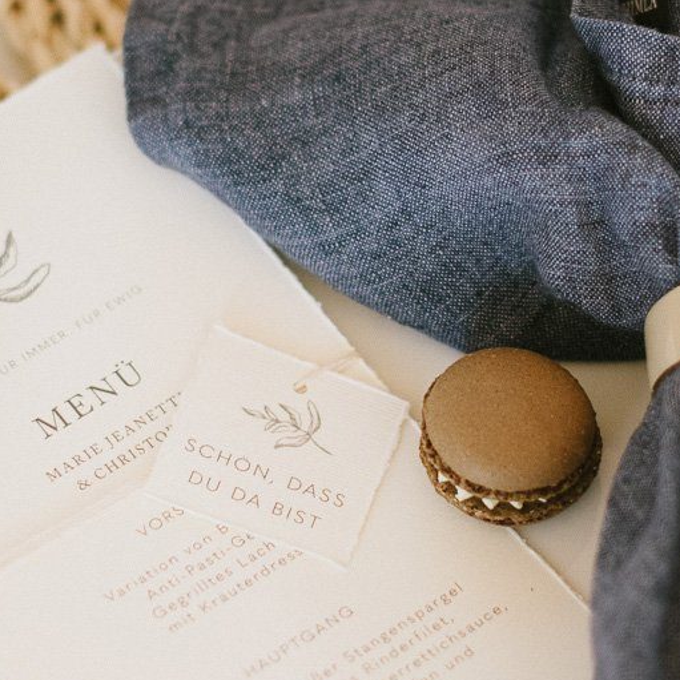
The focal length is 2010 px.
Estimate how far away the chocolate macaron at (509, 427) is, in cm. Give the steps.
Opposite edges: (420, 438), (601, 438)
Real span ≈ 4.8 cm
Span in the image = 601 - 420 = 181 px
Depth = focal length × real span / span in the image = 2010 × 4.8 / 181 = 53.3 cm
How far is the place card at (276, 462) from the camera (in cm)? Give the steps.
Opposite edges: (178, 405), (381, 483)
Real span ≈ 6.1 cm
Span in the image = √((381 - 178)² + (483 - 405)²) = 217 px
Depth = focal length × real span / span in the image = 2010 × 6.1 / 217 = 56.5 cm
